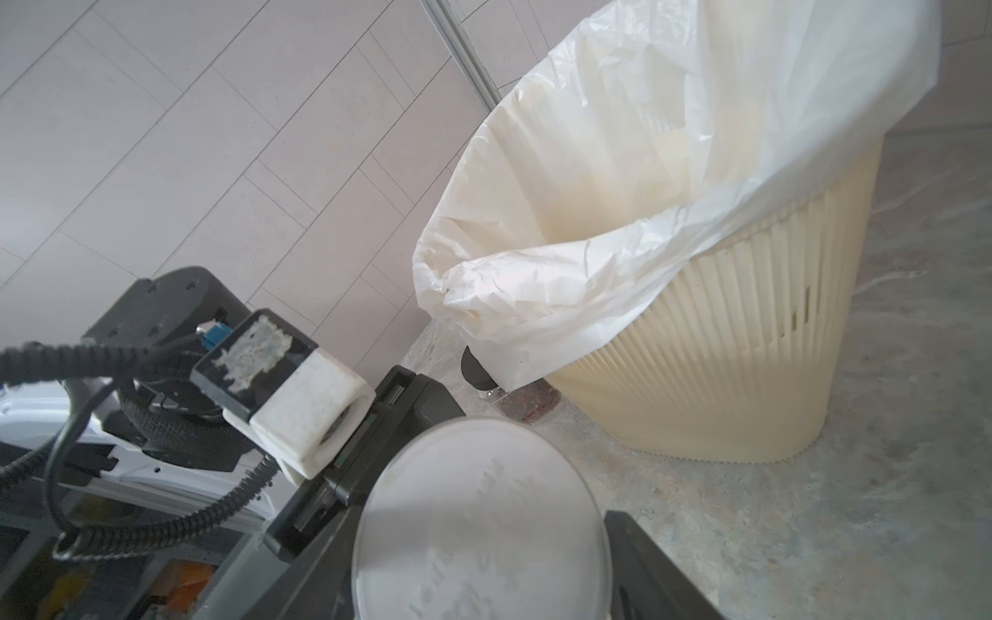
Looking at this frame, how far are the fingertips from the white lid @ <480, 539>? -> The fingertips are 0.5 inches from the white lid @ <480, 539>.
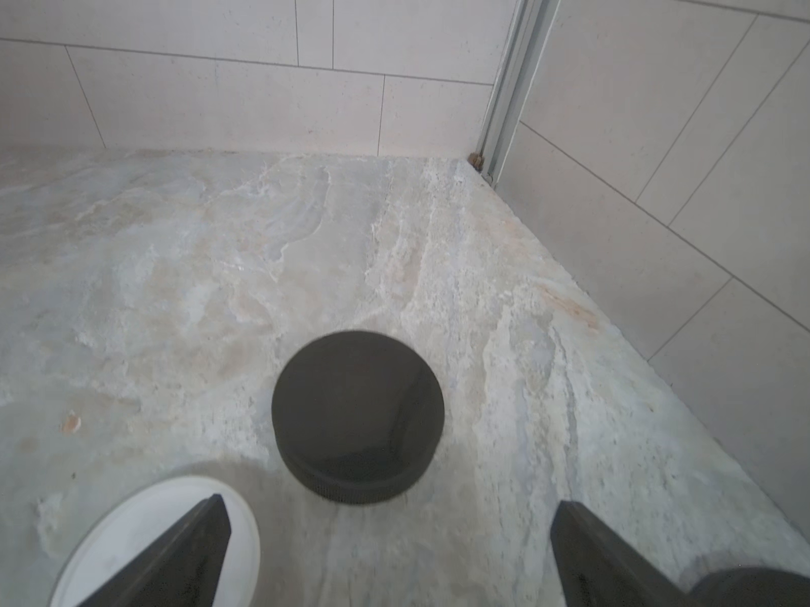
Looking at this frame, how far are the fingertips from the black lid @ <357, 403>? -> The fingertips are 3.1 inches from the black lid @ <357, 403>.
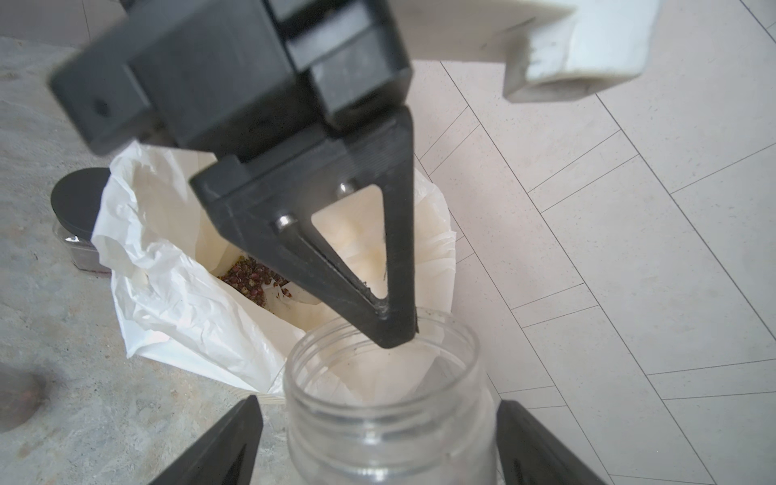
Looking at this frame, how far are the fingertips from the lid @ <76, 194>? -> The fingertips are 15.8 inches from the lid @ <76, 194>.
